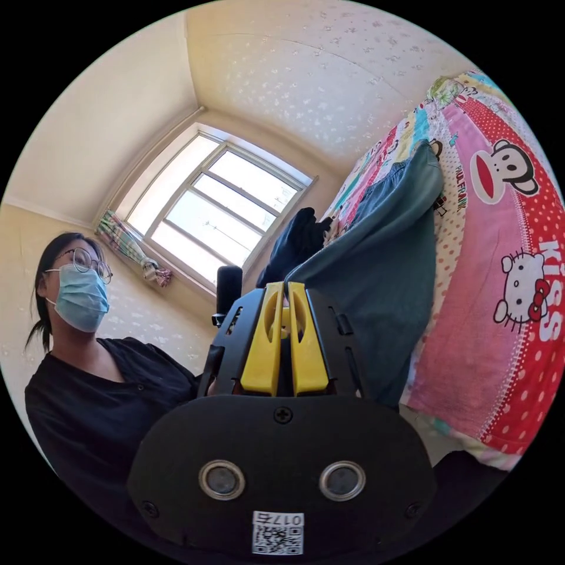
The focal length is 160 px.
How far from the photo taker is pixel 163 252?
5.492ft

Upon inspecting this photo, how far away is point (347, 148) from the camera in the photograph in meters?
1.284

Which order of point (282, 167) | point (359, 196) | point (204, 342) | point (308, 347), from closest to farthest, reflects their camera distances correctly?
point (308, 347) < point (359, 196) < point (204, 342) < point (282, 167)

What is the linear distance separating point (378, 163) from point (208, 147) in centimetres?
228.8

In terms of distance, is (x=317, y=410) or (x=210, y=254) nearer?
(x=317, y=410)

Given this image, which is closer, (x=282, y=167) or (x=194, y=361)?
(x=194, y=361)

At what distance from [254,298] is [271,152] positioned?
7.434 feet

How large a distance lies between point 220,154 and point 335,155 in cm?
150.9

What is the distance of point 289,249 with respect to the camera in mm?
698

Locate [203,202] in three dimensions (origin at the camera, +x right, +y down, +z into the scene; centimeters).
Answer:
(-97.5, -105.8, 175.9)

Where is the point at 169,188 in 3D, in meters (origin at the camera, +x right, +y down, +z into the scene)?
(-1.517, -1.351, 1.685)

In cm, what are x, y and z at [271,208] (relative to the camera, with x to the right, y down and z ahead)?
(-12.9, -97.8, 188.5)

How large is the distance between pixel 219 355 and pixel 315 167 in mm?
2276

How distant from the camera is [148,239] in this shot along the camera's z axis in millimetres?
1641

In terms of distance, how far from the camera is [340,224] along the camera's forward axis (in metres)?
0.781

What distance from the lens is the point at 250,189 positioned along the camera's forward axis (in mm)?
1845

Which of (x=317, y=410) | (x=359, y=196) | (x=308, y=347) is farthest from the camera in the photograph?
(x=359, y=196)

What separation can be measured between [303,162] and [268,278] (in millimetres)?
1728

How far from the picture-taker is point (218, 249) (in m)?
1.826

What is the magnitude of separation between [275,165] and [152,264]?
6.178 feet

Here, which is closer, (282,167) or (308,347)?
(308,347)

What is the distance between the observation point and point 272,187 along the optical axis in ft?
6.203

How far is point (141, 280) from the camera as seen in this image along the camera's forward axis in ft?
4.681
